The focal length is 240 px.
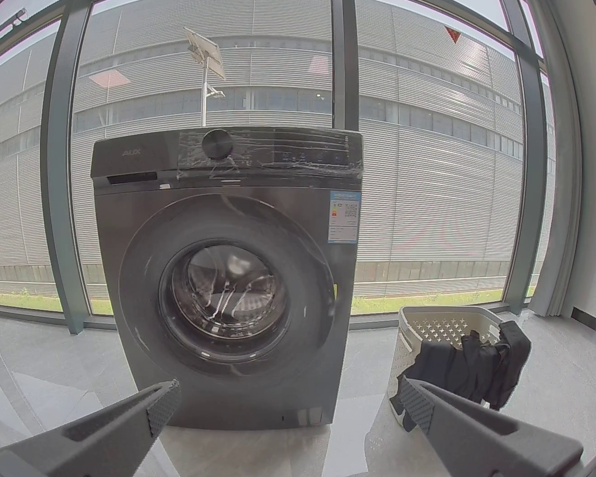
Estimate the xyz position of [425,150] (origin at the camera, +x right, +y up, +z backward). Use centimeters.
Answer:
(69.9, 49.5, -118.2)

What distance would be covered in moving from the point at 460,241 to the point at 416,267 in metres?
0.356

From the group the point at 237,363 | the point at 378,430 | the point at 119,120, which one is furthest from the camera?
the point at 119,120

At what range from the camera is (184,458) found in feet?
1.467

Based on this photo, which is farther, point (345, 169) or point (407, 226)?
point (407, 226)

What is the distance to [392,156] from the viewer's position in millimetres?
1165

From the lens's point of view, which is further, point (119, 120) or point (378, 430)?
point (119, 120)

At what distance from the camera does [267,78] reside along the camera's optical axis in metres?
1.015

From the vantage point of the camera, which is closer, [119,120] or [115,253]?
[115,253]

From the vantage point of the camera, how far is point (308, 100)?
1062 millimetres

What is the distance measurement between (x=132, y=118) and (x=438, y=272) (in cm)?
190.9

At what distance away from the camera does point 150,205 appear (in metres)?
0.431

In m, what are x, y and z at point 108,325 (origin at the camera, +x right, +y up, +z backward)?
(-1.078, -0.473, -1.036)

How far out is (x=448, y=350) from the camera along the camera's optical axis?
0.496m

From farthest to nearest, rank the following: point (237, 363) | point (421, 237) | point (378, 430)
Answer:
point (421, 237), point (378, 430), point (237, 363)

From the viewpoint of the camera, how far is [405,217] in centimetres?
123.2

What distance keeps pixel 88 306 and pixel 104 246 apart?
3.597 feet

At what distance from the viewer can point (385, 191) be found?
119.2cm

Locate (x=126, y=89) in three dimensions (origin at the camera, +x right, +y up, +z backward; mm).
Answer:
(-847, 788, -921)

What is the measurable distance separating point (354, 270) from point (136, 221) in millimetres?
485

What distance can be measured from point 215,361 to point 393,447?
600 millimetres

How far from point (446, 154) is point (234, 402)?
154.1cm

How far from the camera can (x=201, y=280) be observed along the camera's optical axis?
0.527 meters
